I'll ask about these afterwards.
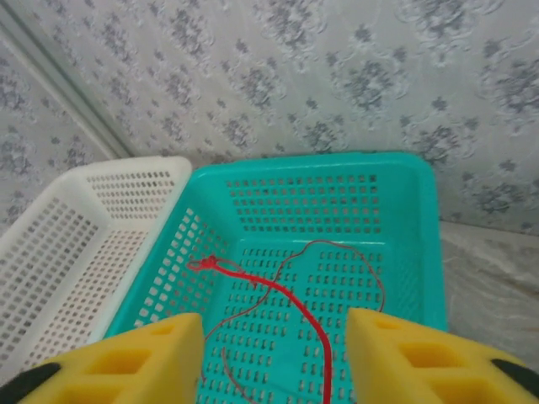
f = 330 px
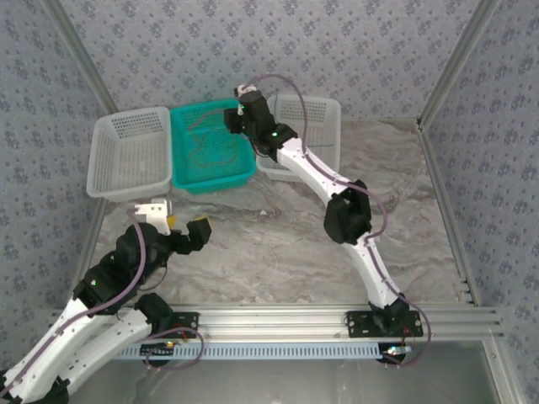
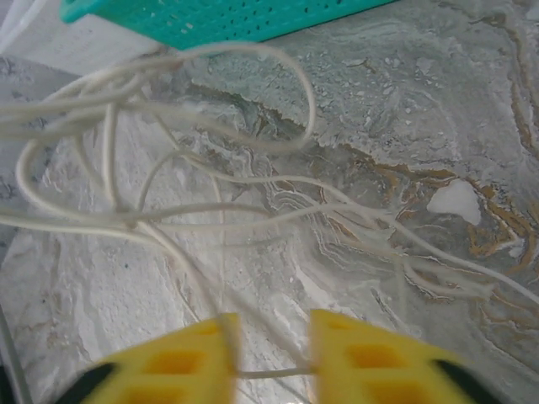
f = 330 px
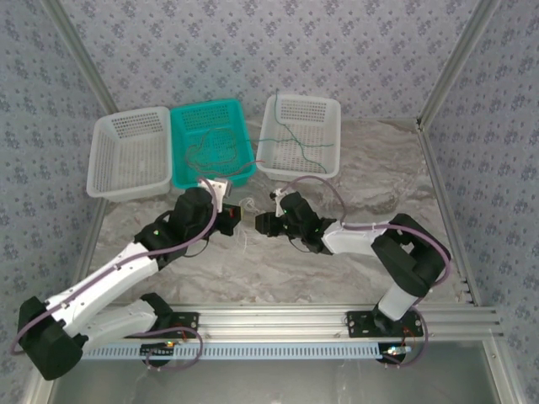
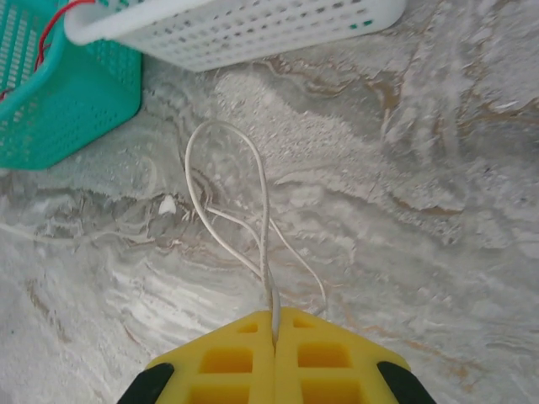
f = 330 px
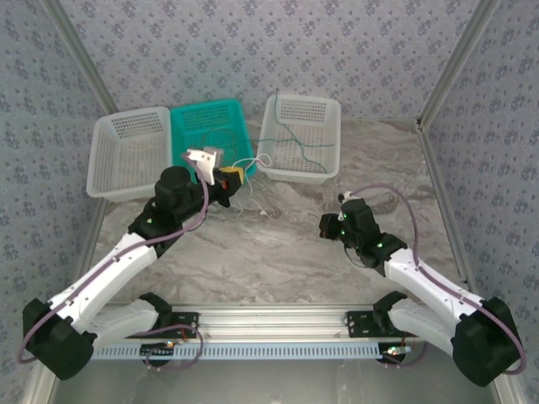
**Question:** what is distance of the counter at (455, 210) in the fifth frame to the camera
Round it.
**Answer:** ~18 cm

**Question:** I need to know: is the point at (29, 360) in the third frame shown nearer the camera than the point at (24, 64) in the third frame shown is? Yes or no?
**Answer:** yes

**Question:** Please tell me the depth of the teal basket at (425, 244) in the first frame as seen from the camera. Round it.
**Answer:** ~24 cm

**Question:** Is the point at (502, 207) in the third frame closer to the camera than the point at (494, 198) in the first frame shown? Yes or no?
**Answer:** yes

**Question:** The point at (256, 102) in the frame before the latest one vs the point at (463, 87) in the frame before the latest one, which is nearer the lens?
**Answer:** the point at (463, 87) in the frame before the latest one

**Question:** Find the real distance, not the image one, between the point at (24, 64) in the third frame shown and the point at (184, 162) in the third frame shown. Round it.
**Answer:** ~40 cm

